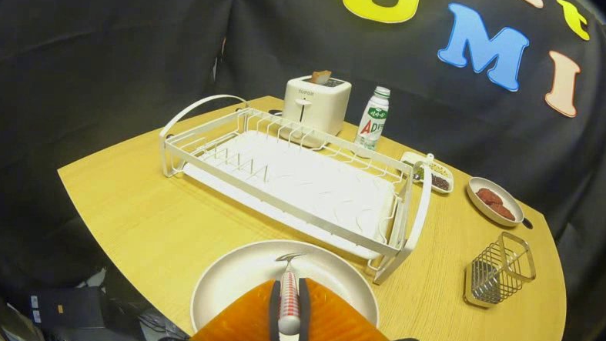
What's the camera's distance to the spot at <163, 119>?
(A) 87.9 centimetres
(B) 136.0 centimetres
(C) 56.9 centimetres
A
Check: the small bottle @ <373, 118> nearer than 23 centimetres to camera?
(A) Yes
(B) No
B
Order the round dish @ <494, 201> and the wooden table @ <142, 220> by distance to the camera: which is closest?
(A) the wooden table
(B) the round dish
A
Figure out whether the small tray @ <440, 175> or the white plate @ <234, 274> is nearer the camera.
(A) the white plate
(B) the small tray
A
